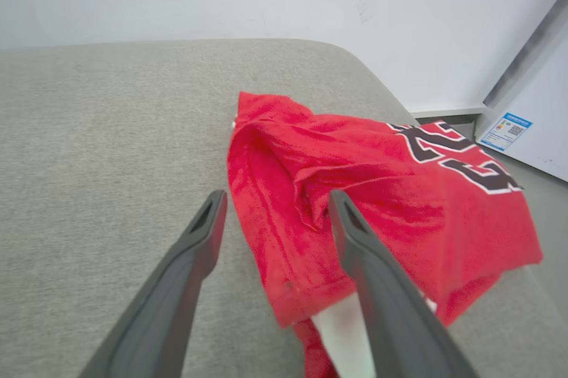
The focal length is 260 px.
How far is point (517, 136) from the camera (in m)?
0.715
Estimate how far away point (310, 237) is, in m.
0.138
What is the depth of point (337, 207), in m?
0.095
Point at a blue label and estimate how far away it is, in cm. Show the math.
Pixel: (507, 130)
Edge pixels: (496, 122), (514, 141)
Size in pixels = √((514 − 496)² + (141 − 122)²) = 26 px
True size ≈ 7.6 cm
Depth = focal length × true size ÷ size in pixels = 260 × 7.6 ÷ 26 = 76.0 cm
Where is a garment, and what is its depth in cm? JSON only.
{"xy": [387, 192], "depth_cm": 14.0}
